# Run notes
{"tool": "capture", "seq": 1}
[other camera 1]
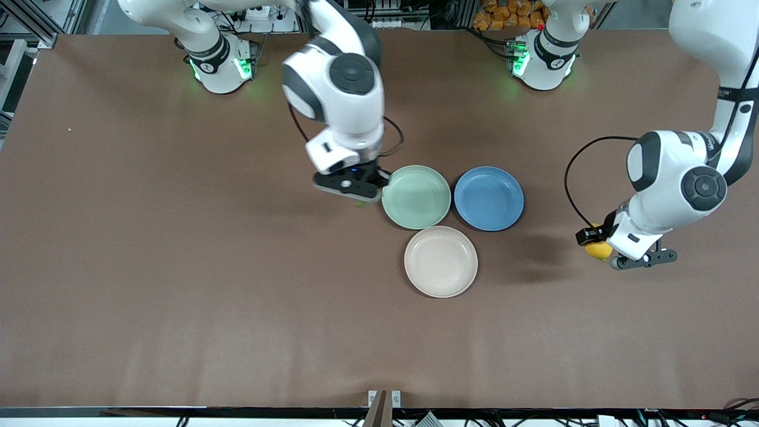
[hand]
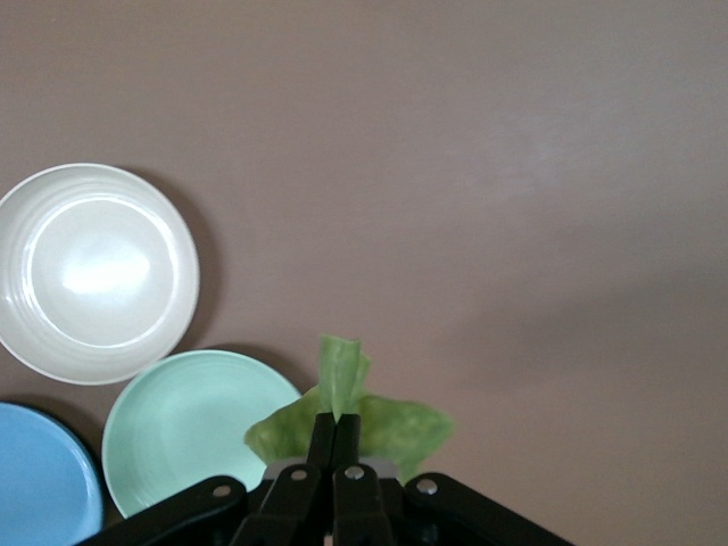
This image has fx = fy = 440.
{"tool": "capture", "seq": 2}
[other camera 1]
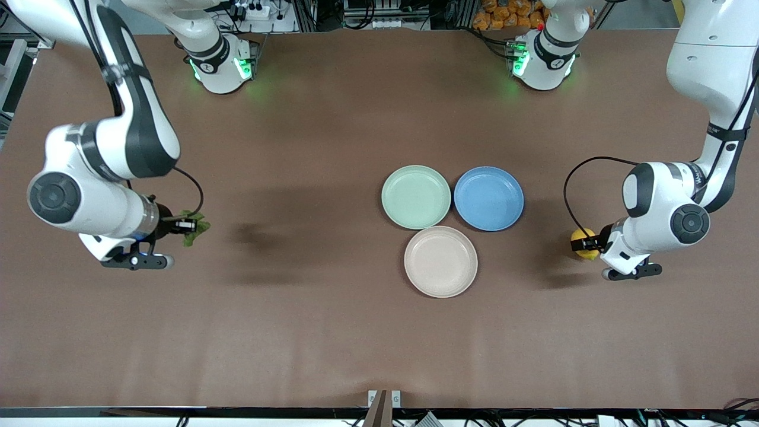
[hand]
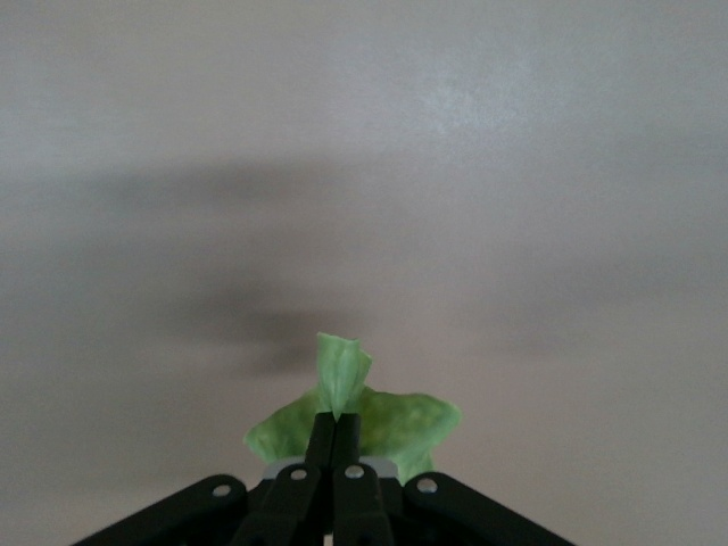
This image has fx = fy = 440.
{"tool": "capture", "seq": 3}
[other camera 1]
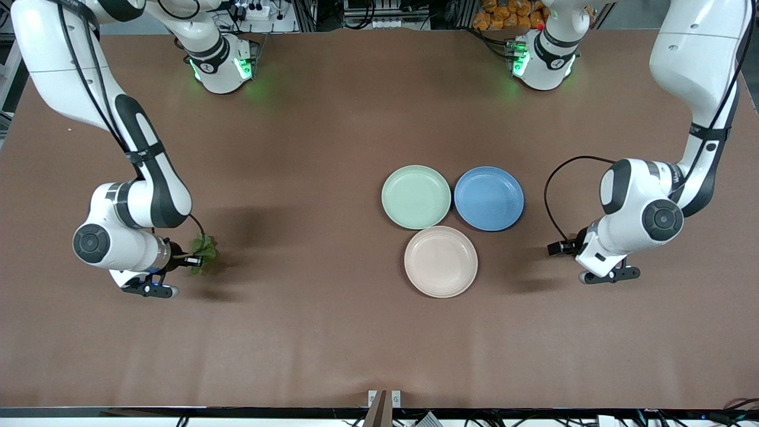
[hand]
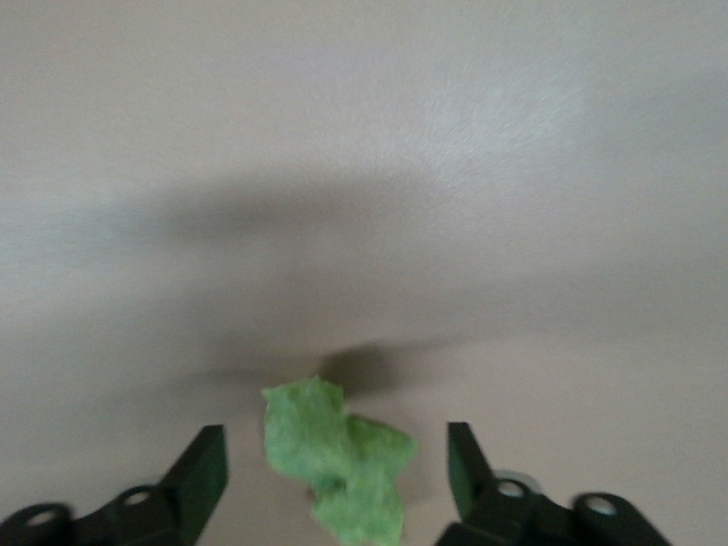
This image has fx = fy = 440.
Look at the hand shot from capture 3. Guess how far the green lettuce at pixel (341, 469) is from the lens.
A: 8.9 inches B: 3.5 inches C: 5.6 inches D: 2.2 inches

A: 8.9 inches

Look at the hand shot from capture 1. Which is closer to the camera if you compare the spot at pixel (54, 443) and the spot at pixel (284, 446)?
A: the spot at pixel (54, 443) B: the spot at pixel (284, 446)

B: the spot at pixel (284, 446)

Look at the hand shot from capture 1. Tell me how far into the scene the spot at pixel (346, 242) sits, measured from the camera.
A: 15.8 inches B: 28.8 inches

A: 15.8 inches

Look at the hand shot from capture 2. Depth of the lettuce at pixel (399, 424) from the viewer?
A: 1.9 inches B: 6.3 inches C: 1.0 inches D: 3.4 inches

B: 6.3 inches

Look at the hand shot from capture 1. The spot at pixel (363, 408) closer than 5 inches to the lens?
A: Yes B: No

B: No

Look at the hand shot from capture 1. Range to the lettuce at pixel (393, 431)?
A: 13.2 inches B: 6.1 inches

B: 6.1 inches

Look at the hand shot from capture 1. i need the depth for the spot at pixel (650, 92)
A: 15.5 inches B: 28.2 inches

A: 15.5 inches

